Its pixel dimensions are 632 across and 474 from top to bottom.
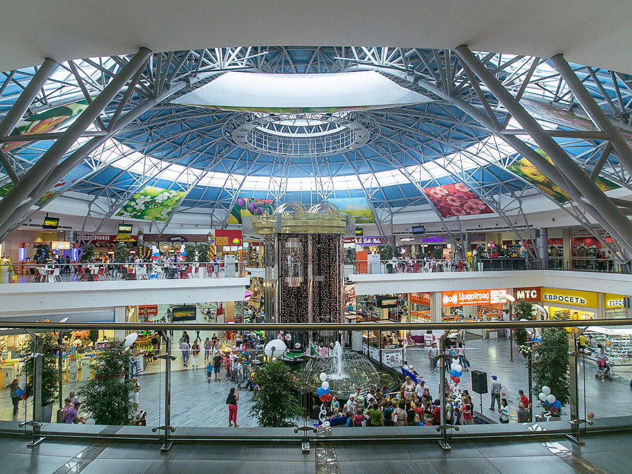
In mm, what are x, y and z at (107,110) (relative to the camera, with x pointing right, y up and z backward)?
(-11035, 6710, -19836)

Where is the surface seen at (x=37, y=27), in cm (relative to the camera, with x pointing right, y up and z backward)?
(-351, 264, -469)

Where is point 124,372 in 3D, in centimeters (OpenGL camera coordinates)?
(-193, -137, -379)

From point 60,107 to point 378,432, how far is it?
48.8 feet

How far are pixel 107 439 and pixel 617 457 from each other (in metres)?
4.26

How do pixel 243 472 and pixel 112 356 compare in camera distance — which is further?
pixel 112 356

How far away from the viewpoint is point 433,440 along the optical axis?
11.2 ft

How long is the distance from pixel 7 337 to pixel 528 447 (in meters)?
4.79

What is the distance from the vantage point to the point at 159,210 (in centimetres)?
3612

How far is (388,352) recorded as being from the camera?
1923 cm

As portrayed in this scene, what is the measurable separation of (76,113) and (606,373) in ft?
55.7

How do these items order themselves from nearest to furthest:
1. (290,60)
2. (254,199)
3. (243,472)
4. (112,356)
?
(243,472) → (112,356) → (290,60) → (254,199)

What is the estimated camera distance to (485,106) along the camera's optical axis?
30.7ft

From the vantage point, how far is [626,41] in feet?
17.0

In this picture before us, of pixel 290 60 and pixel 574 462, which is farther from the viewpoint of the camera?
pixel 290 60

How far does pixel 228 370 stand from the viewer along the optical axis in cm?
393

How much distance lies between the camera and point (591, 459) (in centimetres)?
318

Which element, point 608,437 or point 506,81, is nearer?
point 608,437

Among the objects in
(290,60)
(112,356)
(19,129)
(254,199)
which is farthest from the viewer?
(254,199)

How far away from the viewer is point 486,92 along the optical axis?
18981mm

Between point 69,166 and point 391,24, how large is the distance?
26.4ft

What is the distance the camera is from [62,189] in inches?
954

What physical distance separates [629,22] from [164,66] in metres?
12.9
